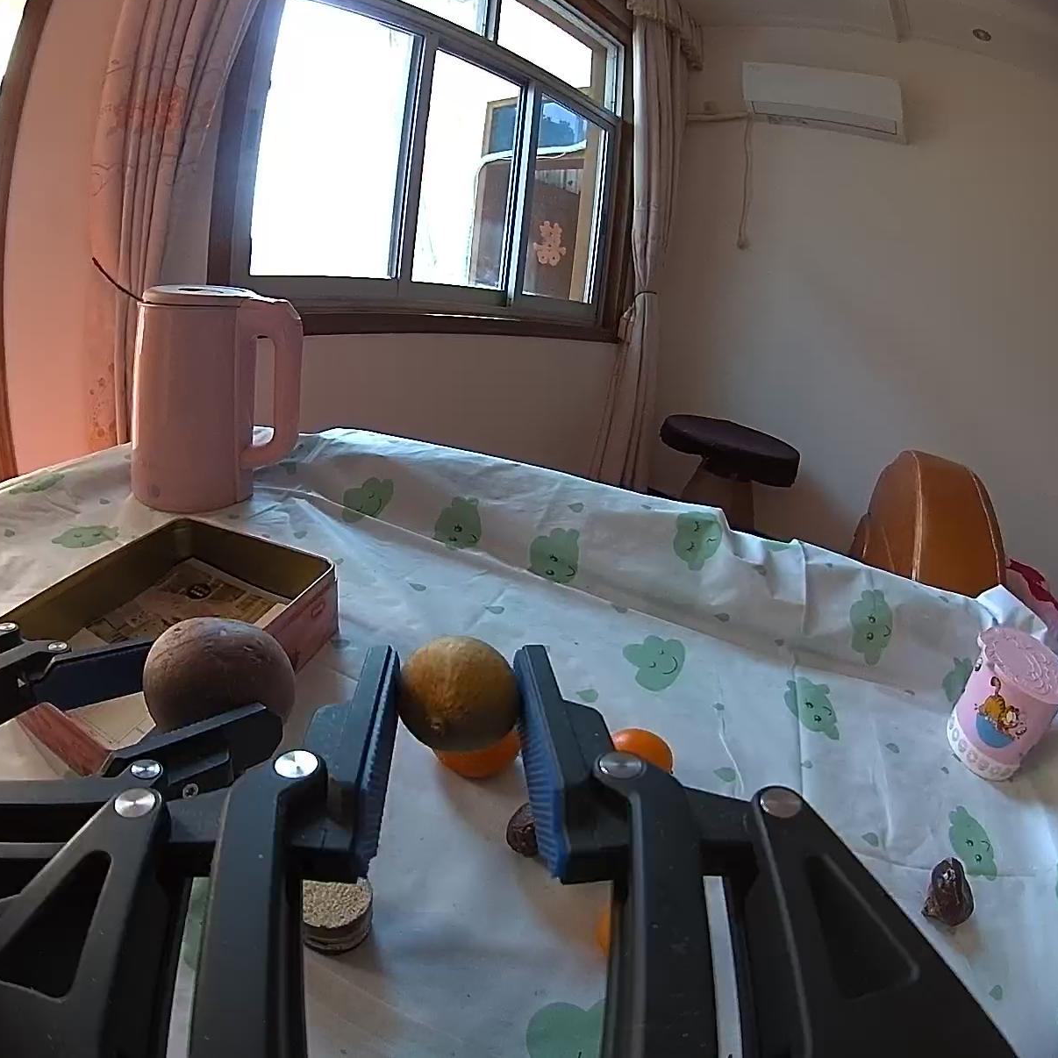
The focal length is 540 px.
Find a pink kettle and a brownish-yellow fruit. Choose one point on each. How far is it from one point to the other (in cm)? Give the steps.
Pink kettle: pixel (198, 453), depth ≈ 48.5 cm
Brownish-yellow fruit: pixel (456, 699), depth ≈ 10.3 cm
Gap in the image plane ≈ 26.8 cm
Depth gap = 48.5 - 10.3 = 38.2 cm
Total distance = √(gap in the image plane² + depth gap²) = √(26.8² + 38.2²) = 46.7 cm
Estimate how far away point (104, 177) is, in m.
0.73
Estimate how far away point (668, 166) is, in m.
1.89
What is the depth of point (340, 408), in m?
1.47
